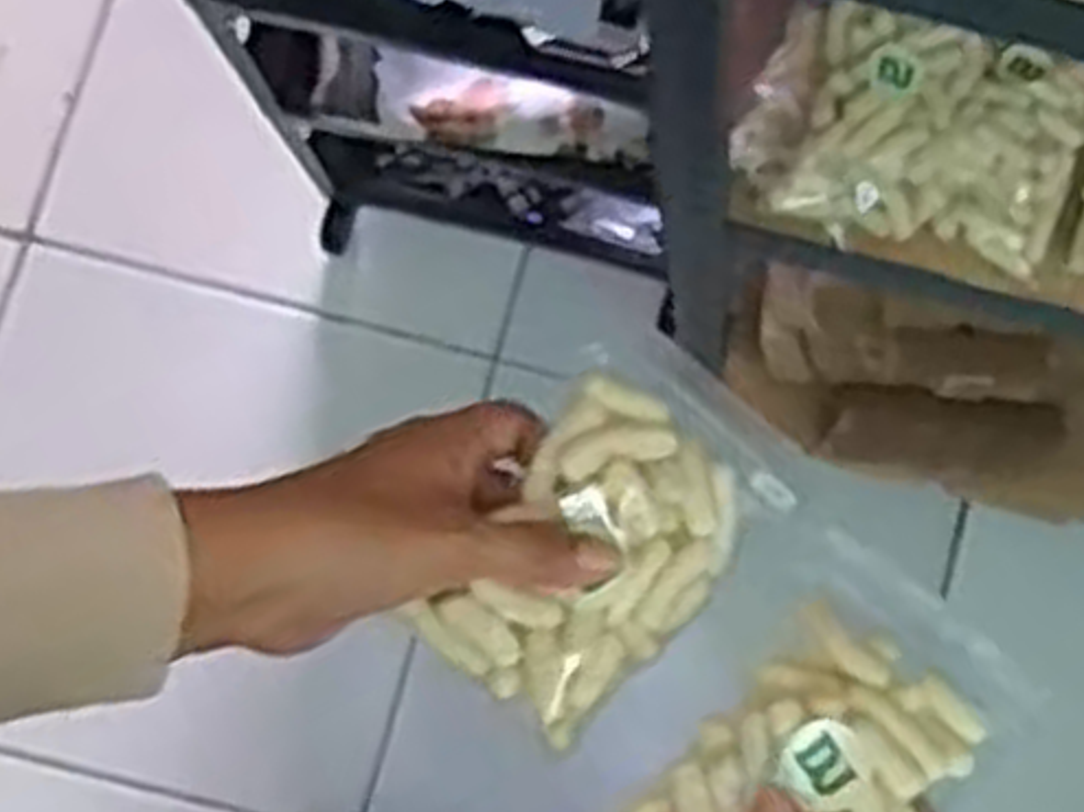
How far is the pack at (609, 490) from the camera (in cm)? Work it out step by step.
Edges: (731, 395), (472, 681)
True span ≈ 13.5 cm
Span in pixels = √((731 − 472)² + (681 − 395)²) = 386 px
Focal length ≈ 1730 px
Depth = focal length × true span ÷ span in pixels = 1730 × 13.5 ÷ 386 = 60.5 cm
